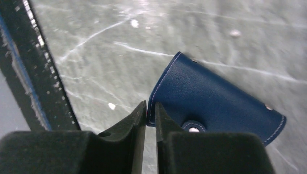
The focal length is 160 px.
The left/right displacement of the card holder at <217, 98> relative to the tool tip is 62mm to the right.
